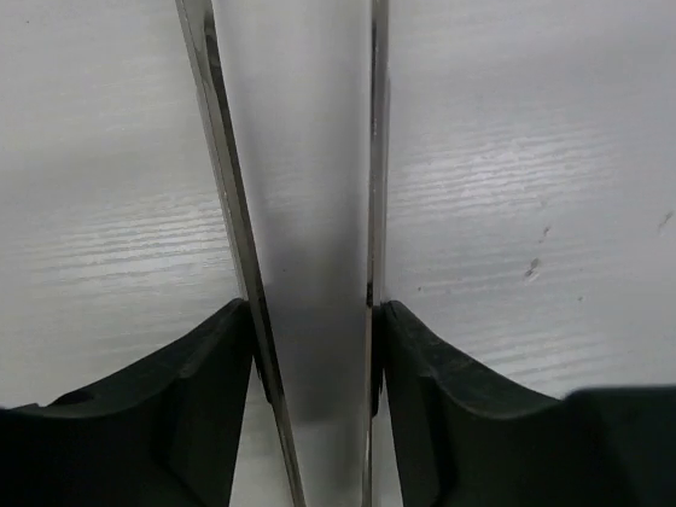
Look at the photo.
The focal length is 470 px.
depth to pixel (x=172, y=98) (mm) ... 137
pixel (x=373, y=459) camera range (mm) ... 152
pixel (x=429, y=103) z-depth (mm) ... 138
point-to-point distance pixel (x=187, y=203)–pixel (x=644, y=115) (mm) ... 138
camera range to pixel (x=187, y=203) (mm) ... 141
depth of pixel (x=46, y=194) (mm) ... 141
